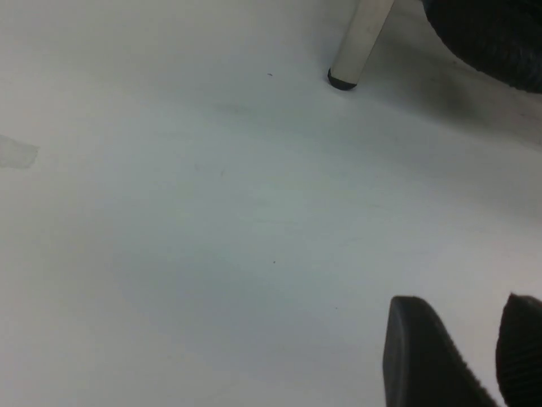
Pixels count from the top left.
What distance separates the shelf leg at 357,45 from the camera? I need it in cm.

33.2 cm

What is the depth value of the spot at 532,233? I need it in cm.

31.2 cm

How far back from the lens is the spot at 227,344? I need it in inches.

8.1 in

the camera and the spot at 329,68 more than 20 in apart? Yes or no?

No

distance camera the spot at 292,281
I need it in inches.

9.3 in

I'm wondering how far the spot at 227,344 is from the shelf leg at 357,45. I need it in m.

0.216 m

